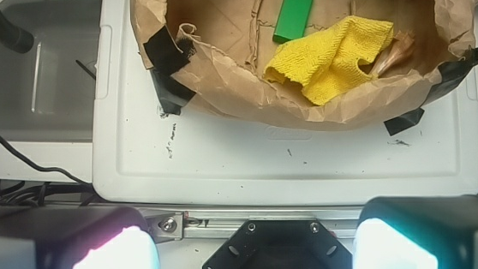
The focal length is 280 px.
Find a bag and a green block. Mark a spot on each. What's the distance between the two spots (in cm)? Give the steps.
Bag: pixel (239, 99), depth ≈ 18.3 cm
Green block: pixel (293, 12), depth ≈ 29.0 cm
Difference in the image plane ≈ 11.4 cm
Depth difference = 29.0 − 18.3 = 10.7 cm
Distance = √(difference in the image plane² + depth difference²) = √(11.4² + 10.7²) = 15.6 cm
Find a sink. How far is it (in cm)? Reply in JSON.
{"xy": [34, 78], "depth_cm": 31.6}
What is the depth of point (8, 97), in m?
0.315
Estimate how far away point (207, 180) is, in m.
0.289
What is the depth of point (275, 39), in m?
0.297
